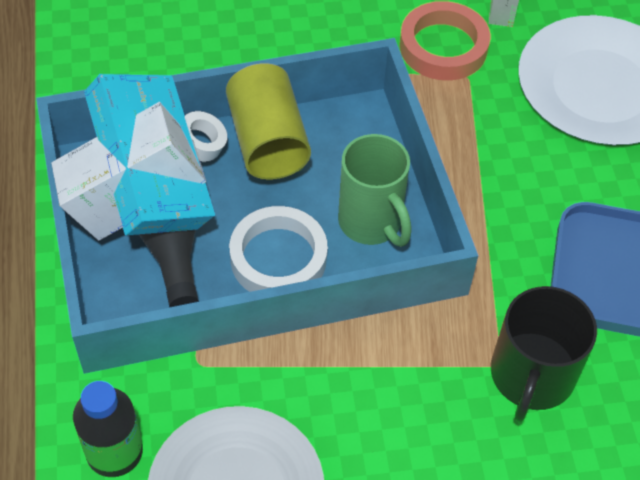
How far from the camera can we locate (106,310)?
46.72 inches

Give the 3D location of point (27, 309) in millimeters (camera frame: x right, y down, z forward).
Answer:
(-568, 135, 2260)

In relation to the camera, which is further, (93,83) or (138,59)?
(138,59)

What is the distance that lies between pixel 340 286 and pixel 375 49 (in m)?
0.311

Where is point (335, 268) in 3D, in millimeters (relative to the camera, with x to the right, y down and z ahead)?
(16, 30, 1222)

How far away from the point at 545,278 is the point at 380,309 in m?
0.182

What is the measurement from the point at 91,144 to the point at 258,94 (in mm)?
183

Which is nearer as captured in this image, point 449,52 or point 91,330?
point 91,330

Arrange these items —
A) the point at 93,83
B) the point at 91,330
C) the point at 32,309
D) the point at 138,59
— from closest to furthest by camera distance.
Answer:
the point at 91,330, the point at 93,83, the point at 138,59, the point at 32,309

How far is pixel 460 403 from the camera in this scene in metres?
1.142

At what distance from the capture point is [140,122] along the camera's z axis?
115.1 cm

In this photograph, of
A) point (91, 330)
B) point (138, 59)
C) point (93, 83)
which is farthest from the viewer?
point (138, 59)

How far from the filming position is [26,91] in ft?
8.421

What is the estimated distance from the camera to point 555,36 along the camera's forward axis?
1.401 meters

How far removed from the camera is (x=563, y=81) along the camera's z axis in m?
1.374

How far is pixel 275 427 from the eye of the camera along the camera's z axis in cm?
110.6

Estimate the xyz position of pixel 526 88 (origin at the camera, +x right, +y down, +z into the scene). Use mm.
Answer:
(239, -176, 1349)

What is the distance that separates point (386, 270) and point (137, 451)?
293 millimetres

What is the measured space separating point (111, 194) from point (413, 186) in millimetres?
337

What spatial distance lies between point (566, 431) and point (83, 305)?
49.7 centimetres

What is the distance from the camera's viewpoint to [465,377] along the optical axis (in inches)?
45.60

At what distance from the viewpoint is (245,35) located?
140.8 centimetres

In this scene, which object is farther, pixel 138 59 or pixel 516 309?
pixel 138 59
